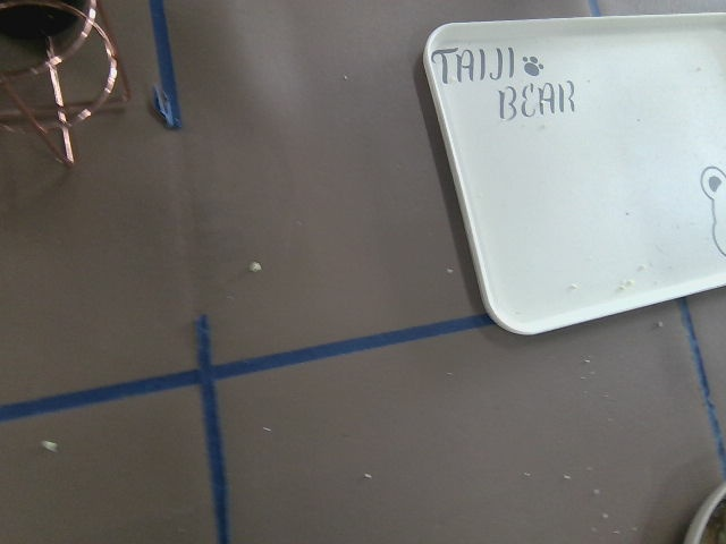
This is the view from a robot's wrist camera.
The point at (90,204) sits 34.9 cm from the camera.
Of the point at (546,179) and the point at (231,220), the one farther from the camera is the point at (546,179).
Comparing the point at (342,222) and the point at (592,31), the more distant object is the point at (592,31).
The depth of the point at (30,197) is 34.0 cm.
